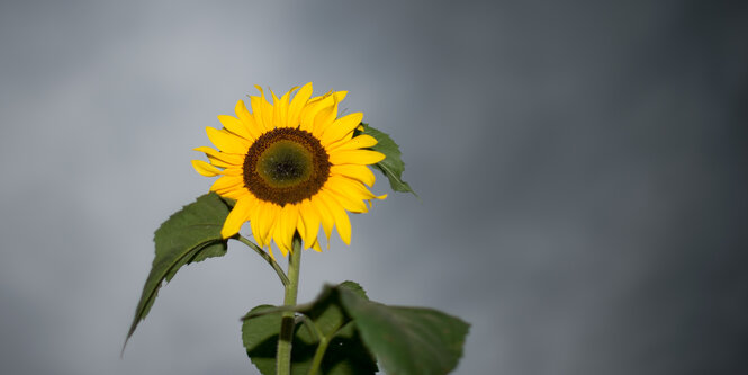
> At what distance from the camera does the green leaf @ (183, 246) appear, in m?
approx. 0.720 m
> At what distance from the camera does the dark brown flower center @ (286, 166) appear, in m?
approx. 0.744 m
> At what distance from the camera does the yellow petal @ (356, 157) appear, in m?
approx. 0.747 m
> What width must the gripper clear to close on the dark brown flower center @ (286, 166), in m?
approx. 0.073 m
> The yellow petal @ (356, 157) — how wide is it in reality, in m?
approx. 0.011 m
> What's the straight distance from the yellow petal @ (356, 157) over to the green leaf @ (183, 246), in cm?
approx. 16.0 cm
